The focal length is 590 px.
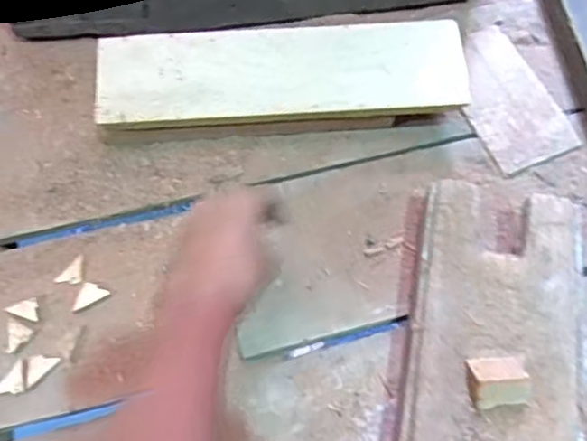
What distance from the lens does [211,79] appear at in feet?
2.071

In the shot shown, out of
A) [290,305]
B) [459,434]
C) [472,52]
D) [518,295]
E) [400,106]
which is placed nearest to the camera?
[459,434]

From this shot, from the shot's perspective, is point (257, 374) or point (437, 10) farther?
point (437, 10)

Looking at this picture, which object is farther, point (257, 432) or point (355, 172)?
point (355, 172)

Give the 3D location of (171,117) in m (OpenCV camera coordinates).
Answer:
(-0.128, -0.108, 0.617)

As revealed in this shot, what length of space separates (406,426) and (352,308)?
135 mm

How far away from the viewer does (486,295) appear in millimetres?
525

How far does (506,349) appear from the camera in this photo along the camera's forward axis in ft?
1.646

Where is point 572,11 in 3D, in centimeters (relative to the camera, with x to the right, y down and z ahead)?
(33.7, -25.3, 71.1)

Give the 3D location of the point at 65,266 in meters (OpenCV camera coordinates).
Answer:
(-0.234, 0.047, 0.604)

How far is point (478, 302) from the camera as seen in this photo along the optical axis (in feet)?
1.710

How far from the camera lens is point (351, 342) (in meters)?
0.571

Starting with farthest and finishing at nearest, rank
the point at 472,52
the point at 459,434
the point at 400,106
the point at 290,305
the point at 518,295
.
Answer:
the point at 472,52 > the point at 400,106 > the point at 290,305 > the point at 518,295 > the point at 459,434

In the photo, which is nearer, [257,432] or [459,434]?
[459,434]

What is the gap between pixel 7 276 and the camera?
0.600 m

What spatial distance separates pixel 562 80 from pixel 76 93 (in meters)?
0.590

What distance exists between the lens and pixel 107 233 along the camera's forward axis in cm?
61.8

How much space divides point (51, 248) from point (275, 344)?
0.258 metres

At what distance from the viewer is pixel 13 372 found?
21.65 inches

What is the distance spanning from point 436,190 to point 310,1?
0.315 m

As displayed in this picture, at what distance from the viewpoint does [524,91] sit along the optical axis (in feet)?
2.297

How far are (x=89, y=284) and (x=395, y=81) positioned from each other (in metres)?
0.388

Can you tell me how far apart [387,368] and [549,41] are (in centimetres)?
48.0
